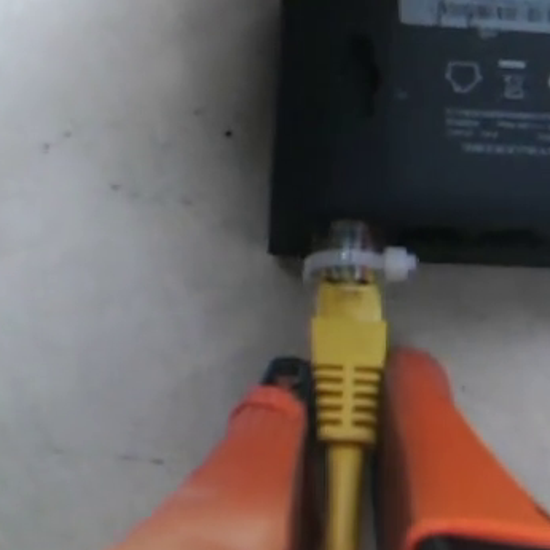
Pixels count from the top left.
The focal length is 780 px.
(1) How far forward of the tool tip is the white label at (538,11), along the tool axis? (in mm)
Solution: approximately 37 millimeters
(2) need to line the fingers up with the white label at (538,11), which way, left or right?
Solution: right
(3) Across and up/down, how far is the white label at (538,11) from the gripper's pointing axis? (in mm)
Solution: 33 millimeters to the right, 55 millimeters up
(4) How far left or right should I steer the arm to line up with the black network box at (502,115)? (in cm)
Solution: 2.5 centimeters to the right
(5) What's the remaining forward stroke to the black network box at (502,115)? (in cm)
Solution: approximately 2.1 centimeters
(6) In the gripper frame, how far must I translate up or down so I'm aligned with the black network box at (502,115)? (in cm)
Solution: 4.1 centimeters up
